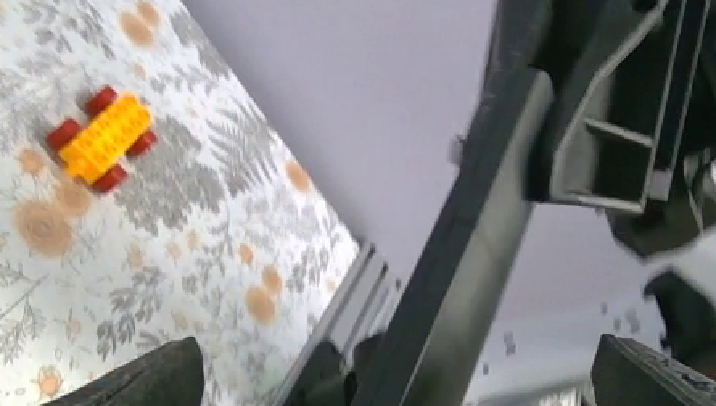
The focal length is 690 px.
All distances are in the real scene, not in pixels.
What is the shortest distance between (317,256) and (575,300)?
13.40 inches

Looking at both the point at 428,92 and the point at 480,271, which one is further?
the point at 428,92

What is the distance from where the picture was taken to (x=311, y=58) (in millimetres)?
839

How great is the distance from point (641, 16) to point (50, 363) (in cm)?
42.7

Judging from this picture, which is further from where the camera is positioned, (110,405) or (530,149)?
(530,149)

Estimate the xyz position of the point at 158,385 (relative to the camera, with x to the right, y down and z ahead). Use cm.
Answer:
(-3.6, 3.3, 12.4)

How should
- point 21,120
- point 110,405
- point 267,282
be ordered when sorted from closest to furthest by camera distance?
point 110,405 < point 21,120 < point 267,282

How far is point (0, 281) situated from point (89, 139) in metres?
0.138

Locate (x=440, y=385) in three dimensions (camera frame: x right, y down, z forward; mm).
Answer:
(16, 36, 131)

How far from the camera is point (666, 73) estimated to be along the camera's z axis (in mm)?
222

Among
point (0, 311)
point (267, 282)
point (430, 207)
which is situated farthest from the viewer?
point (430, 207)

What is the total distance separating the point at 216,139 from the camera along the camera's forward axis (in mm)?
750

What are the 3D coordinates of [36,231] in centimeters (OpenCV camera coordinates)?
(-23.1, 2.1, 51.5)

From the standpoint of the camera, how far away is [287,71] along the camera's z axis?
85.3 cm

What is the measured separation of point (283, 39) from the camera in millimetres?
838

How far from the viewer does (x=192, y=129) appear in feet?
2.375

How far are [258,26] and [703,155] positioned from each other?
24.01 inches

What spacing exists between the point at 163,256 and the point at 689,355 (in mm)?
444

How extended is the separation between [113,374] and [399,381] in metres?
0.049

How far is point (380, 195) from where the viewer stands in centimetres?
88.8

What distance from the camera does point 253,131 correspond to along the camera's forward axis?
0.818m

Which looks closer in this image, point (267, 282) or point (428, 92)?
point (267, 282)

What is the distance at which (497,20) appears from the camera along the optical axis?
0.216m
